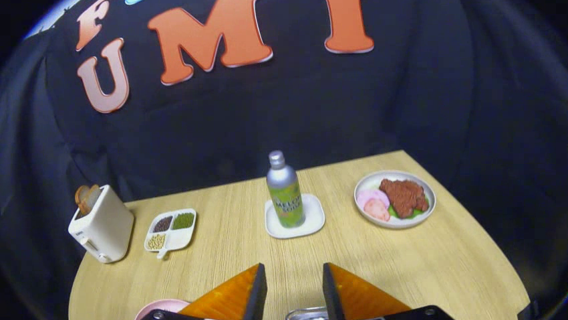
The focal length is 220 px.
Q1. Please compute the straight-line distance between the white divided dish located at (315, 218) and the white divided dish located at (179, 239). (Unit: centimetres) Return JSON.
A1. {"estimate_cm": 35}

